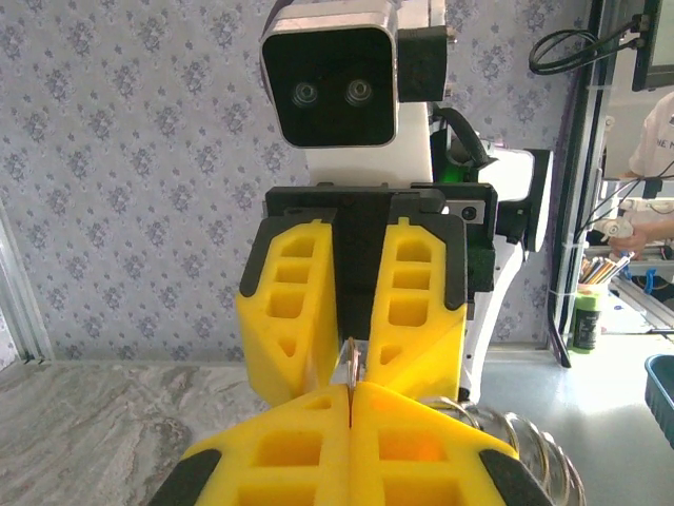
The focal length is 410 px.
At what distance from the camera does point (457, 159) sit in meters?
0.273

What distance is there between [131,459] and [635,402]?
0.732 meters

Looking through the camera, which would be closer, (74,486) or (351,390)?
(351,390)

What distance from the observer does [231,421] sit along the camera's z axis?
61.2 centimetres

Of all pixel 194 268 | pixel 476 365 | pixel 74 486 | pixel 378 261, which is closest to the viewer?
pixel 378 261

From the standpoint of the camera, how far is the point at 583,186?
0.635 metres

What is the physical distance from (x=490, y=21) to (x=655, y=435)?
24.58 inches

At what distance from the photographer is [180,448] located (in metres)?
0.567

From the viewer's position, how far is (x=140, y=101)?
674 mm

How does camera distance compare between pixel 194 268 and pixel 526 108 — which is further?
pixel 194 268

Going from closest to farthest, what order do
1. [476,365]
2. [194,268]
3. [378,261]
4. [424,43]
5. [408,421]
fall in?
[408,421] < [424,43] < [378,261] < [476,365] < [194,268]

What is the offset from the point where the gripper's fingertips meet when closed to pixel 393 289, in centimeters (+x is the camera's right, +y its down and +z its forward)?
(1.3, -2.5, 2.7)

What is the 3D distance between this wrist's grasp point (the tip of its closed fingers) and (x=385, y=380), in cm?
1.2

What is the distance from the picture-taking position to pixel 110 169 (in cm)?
71.7

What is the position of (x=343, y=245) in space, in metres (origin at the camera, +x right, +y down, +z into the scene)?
(0.001, -0.003, 0.166)

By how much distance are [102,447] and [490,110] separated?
2.477 feet

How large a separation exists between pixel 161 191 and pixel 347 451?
74.8 centimetres

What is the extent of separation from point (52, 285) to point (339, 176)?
855mm

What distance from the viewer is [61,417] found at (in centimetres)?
63.0

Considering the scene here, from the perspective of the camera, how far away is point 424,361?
10.5 cm

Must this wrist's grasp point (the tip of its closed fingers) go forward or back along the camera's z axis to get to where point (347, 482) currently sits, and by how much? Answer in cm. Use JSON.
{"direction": "back", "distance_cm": 3.6}

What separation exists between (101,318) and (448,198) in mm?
857

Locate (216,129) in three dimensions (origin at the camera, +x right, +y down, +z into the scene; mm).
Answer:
(-208, -206, 682)

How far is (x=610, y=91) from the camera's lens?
581 mm

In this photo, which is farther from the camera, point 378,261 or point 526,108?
point 526,108

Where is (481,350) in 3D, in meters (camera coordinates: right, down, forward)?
(0.152, 0.105, 0.450)

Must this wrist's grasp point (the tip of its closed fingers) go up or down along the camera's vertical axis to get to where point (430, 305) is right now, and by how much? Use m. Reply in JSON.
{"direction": "up", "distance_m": 0.021}
